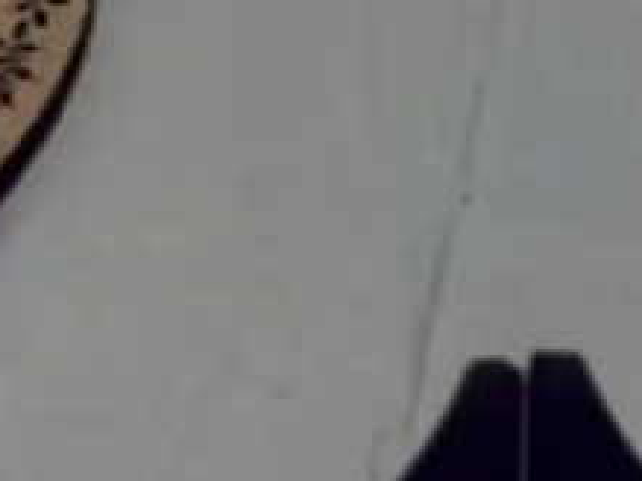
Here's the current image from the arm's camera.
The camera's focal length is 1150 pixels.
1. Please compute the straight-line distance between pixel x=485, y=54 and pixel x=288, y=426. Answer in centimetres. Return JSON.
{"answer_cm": 15.7}
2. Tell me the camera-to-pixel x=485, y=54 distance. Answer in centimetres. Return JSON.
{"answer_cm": 38.2}
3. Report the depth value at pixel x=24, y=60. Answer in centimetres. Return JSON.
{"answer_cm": 35.2}
